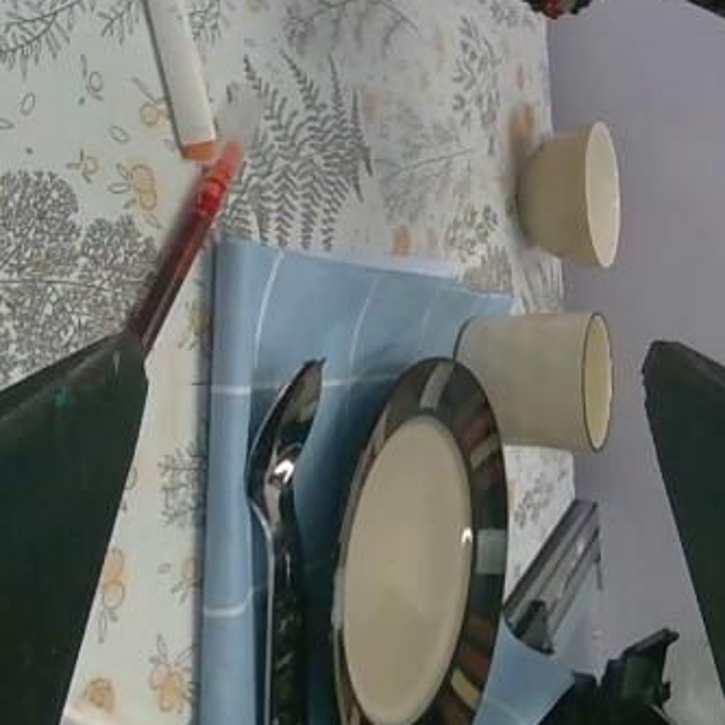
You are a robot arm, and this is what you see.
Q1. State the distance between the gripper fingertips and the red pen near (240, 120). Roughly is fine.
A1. Roughly 22 cm.

